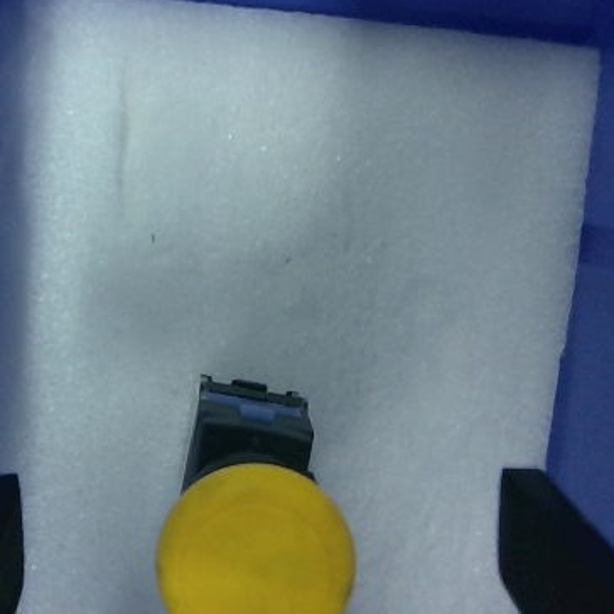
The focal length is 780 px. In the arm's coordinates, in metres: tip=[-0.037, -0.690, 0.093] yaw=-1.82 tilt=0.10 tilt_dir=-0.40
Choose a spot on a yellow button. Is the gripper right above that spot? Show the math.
Yellow button: at (253, 542)
Where the gripper would land: (254, 492)
Error right in the picture ≈ -0.002 m
Error up in the picture ≈ -0.005 m
Picture right, in the arm's axes = (cos(yaw), sin(yaw)) = (cos(-1.82), sin(-1.82)) = (-0.247, -0.969)
Picture up, in the arm's axes = (-sin(yaw), cos(yaw)) = (0.969, -0.247)
Move = error right * picture right + error up * picture up = -0.002 * (-0.247, -0.969) + (-0.005) * (0.969, -0.247) = (-0.004, 0.003) m
New position = tip + move = (-0.037, -0.690) + (-0.004, 0.003) = (-0.041, -0.687) m
Length of the move = sqrt((-0.004)^2 + 0.003^2) = 0.005 m
Lined up (within 0.02 m)? 0.005 < 0.02, so yes
